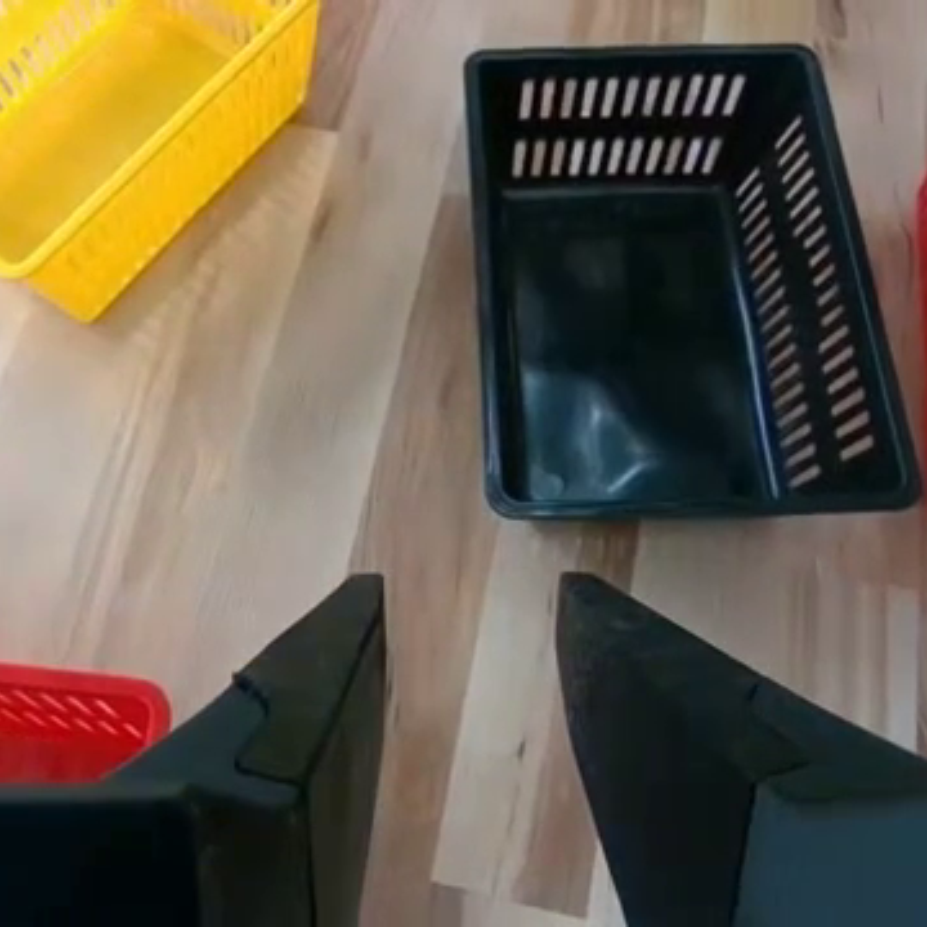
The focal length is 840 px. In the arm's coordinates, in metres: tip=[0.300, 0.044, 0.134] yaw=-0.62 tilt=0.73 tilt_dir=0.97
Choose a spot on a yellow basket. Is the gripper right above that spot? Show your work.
Yellow basket: at (47, 119)
Where the gripper would land: (453, 723)
Gap right in the picture ~ -0.156 m
Gap up in the picture ~ 0.229 m
Picture right, in the arm's axes = (cos(yaw), sin(yaw)) = (cos(-0.62), sin(-0.62)) = (0.814, -0.581)
Picture up, in the arm's axes = (-sin(yaw), cos(yaw)) = (0.581, 0.814)
Move = gap right * picture right + gap up * picture up = -0.156 * (0.814, -0.581) + 0.229 * (0.581, 0.814) = (0.006, 0.277) m
New position = tip + move = (0.300, 0.044) + (0.006, 0.277) = (0.306, 0.321) m
Distance to move = sqrt(0.006**2 + 0.277**2) = 0.277 m
Lined up (within 0.02 m)? 0.277 >= 0.02, so no
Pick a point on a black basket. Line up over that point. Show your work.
Black basket: at (693, 397)
Where the gripper would land: (453, 723)
Gap right in the picture ~ 0.083 m
Gap up in the picture ~ 0.105 m
Picture right, in the arm's axes = (cos(yaw), sin(yaw)) = (cos(-0.62), sin(-0.62)) = (0.814, -0.581)
Picture up, in the arm's axes = (-sin(yaw), cos(yaw)) = (0.581, 0.814)
Move = gap right * picture right + gap up * picture up = 0.083 * (0.814, -0.581) + 0.105 * (0.581, 0.814) = (0.129, 0.037) m
New position = tip + move = (0.300, 0.044) + (0.129, 0.037) = (0.429, 0.081) m
Distance to move = sqrt(0.129**2 + 0.037**2) = 0.134 m
Lined up already (within 0.02 m)? 0.134 >= 0.02, so no
